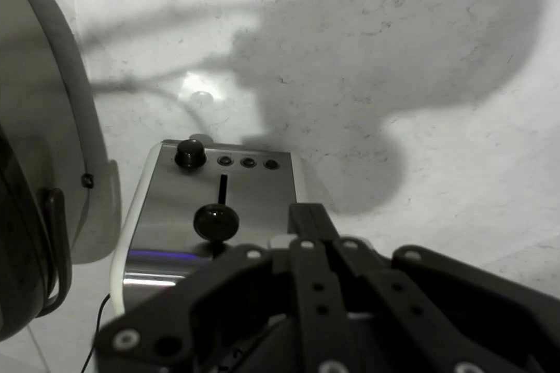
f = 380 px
[request] Estimate the black dial's real width, not how big it looks in the image. Answer in cm.
[reply] 2.8 cm
[request] What's the z-distance of the black dial from the camera in cm?
[reply] 34.4 cm
[request] Tell me the distance from the viewpoint to the black handle. Answer in cm.
[reply] 32.2 cm
